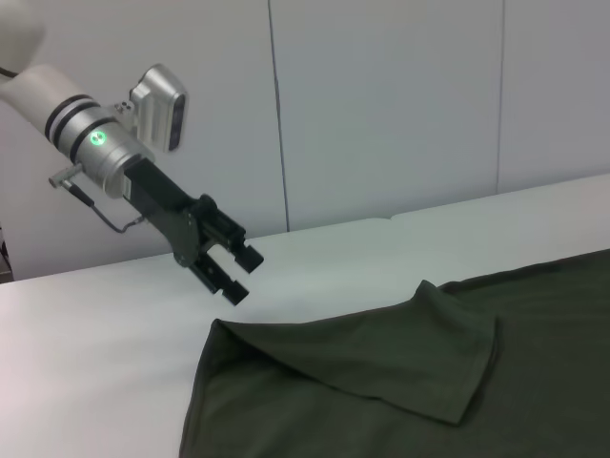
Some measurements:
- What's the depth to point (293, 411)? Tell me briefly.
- The distance from the camera to point (293, 411) is 447 mm.
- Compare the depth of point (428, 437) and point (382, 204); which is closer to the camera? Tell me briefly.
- In the depth comparison of point (428, 437) and point (382, 204), the closer one is point (428, 437).
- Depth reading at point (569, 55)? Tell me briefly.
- The distance between the lens and point (569, 55) is 1006 mm.
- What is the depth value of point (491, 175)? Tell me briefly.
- Point (491, 175) is at a depth of 1026 mm.
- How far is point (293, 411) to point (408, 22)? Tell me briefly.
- From point (293, 411) to point (408, 22) it is 664 mm.
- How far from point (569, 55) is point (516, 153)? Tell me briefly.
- Point (516, 153) and point (569, 55) are 185 mm apart.
